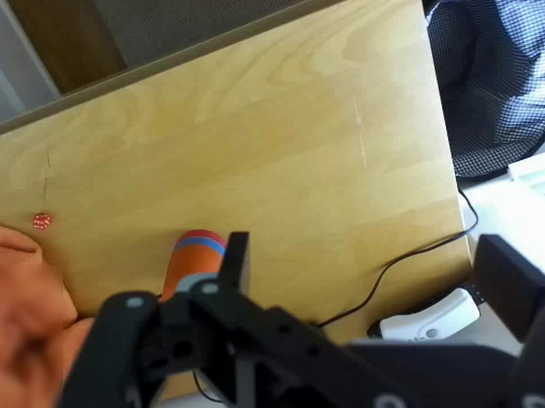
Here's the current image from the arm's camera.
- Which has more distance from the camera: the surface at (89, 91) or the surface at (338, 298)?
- The surface at (338, 298) is deeper.
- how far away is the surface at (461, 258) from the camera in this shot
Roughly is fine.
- Approximately 58 centimetres.
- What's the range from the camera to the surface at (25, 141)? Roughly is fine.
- About 51 centimetres.
